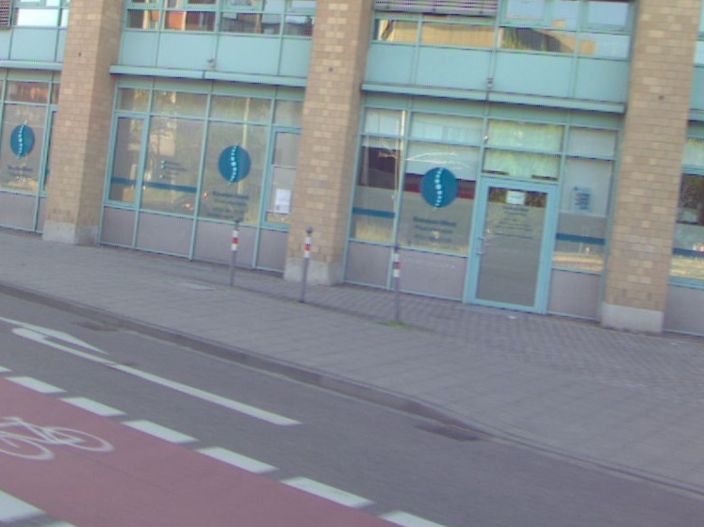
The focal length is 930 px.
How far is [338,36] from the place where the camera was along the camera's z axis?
16595 millimetres

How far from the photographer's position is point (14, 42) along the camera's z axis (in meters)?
20.1

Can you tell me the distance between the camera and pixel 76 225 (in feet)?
60.6

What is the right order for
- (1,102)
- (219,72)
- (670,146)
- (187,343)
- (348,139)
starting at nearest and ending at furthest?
(187,343)
(670,146)
(348,139)
(219,72)
(1,102)

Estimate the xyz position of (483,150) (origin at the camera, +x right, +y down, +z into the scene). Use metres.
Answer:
(2.31, -1.95, 16.73)

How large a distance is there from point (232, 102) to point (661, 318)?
353 inches

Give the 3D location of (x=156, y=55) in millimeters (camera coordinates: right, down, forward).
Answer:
(-4015, -4119, 18597)

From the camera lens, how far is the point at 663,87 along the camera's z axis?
15.5 metres

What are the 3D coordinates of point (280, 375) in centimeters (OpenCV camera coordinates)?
(-75, 109, 956)

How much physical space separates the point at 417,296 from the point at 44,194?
8.52 metres

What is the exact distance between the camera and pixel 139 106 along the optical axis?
1946 cm

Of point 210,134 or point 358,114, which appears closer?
point 358,114

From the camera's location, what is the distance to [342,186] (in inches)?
657

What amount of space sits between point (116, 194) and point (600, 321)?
32.2 ft

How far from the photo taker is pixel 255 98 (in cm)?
1785

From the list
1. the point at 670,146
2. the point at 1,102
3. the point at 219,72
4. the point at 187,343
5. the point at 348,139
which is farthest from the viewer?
the point at 1,102

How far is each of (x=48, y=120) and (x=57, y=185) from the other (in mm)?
1846

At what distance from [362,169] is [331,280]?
2.93m

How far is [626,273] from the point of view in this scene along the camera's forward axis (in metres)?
15.7

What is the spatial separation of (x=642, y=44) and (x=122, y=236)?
10.5 m

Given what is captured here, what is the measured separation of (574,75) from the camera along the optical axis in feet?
53.9

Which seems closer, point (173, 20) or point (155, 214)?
point (155, 214)

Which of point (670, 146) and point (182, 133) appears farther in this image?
point (182, 133)
